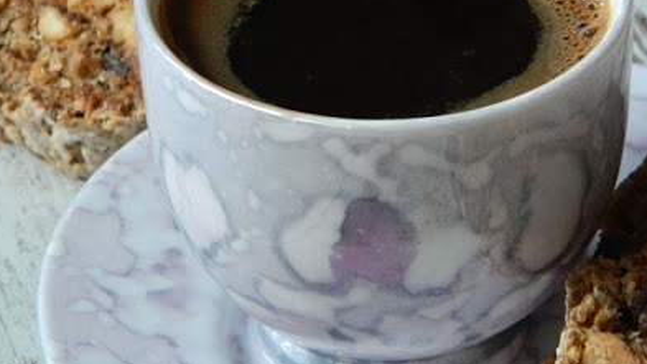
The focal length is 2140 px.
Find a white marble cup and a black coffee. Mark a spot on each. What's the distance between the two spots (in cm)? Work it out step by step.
White marble cup: at (387, 191), depth ≈ 27.7 cm
Black coffee: at (384, 5), depth ≈ 30.9 cm
Gap across the image ≈ 2.7 cm
Depth gap = 30.9 - 27.7 = 3.2 cm
Straight-line distance = sqrt(gap across the image^2 + depth gap^2) = sqrt(2.7^2 + 3.2^2) = 4.2 cm
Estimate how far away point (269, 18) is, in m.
0.309
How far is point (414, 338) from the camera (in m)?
0.297
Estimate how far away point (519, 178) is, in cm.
28.2
